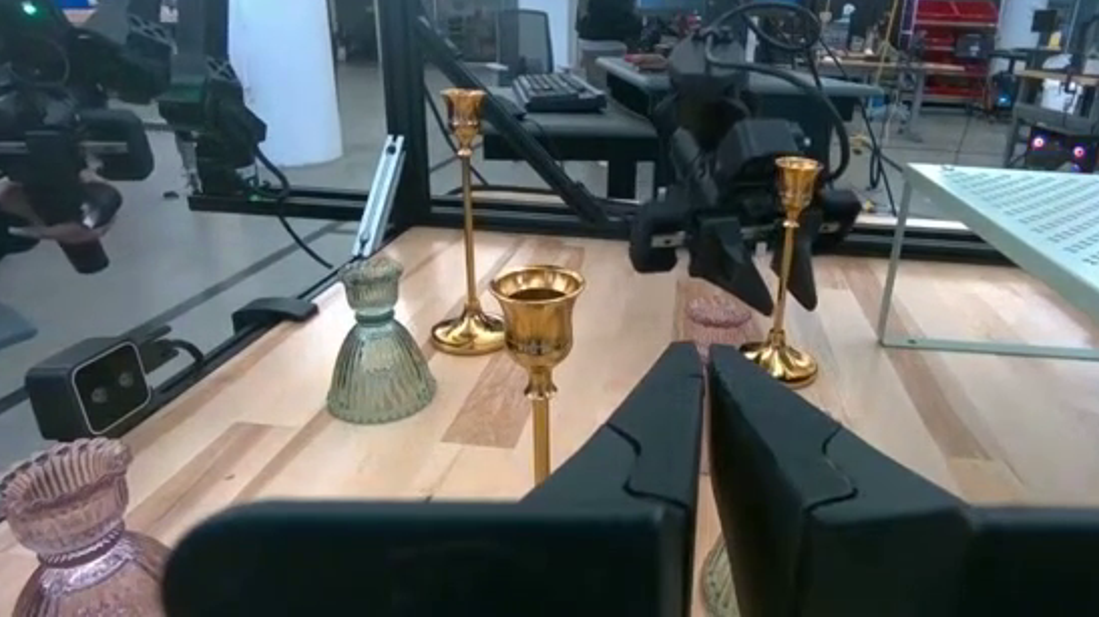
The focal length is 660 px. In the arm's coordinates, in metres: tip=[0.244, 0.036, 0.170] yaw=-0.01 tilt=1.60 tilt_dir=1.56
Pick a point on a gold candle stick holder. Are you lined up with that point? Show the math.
Gold candle stick holder: pixel (784, 274)
Spot straight below the gripper: below the image
Error right in the image ≈ 0.096 m
Error up in the image ≈ 0.349 m
Image right, in the arm's axes = (cos(yaw), sin(yaw)) = (cos(-0.01), sin(-0.01)) = (1.000, -0.010)
Image up, in the arm's axes = (-sin(yaw), cos(yaw)) = (0.010, 1.000)
Move = error right · image right + error up · image up = 0.096 · (1.000, -0.010) + 0.349 · (0.010, 1.000) = (0.099, 0.348) m
Target = tip + move = (0.244, 0.036) + (0.099, 0.348) = (0.343, 0.384) m
Distance to move = √(0.099² + 0.348²) = 0.362 m
Lined up (within 0.02 m)? 0.362 ≥ 0.02, so no
